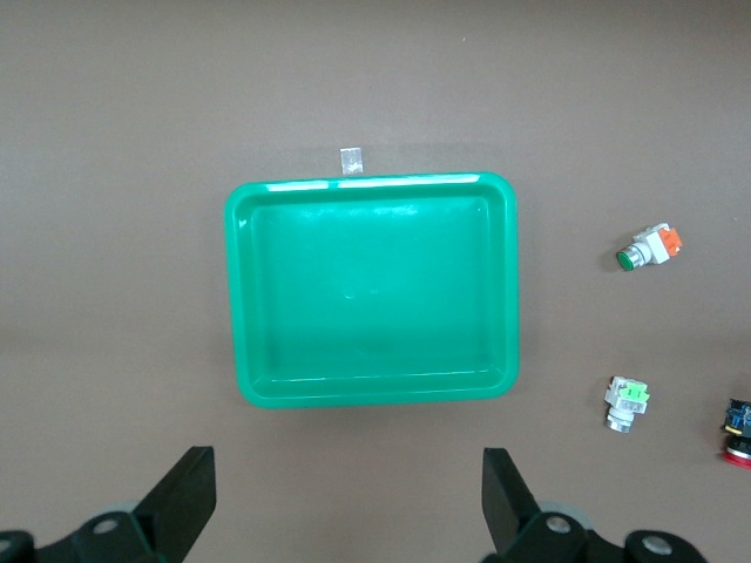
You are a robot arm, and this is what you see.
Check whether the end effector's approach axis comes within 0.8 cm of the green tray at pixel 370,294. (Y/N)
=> N
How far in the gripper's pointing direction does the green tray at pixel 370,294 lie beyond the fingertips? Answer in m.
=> 0.388 m or so.
